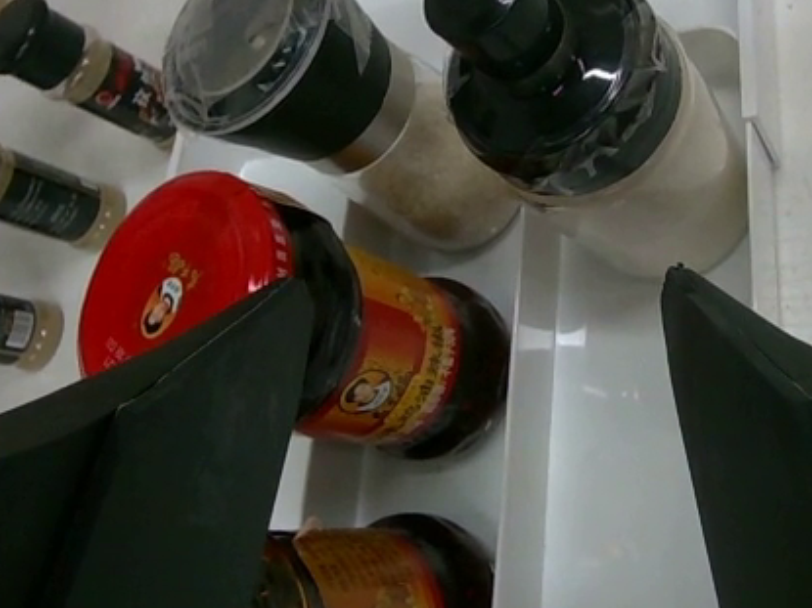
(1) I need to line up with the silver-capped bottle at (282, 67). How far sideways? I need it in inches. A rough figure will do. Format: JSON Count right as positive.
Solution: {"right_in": -2}
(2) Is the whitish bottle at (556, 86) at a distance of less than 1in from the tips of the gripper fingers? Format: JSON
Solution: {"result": false}
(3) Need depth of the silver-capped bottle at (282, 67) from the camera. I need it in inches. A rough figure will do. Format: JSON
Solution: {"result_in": 8}
